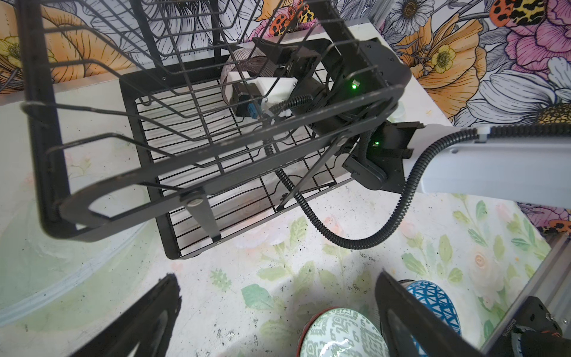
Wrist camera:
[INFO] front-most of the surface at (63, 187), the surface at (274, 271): surface at (63, 187)
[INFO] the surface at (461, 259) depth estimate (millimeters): 395
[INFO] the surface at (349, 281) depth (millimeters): 339
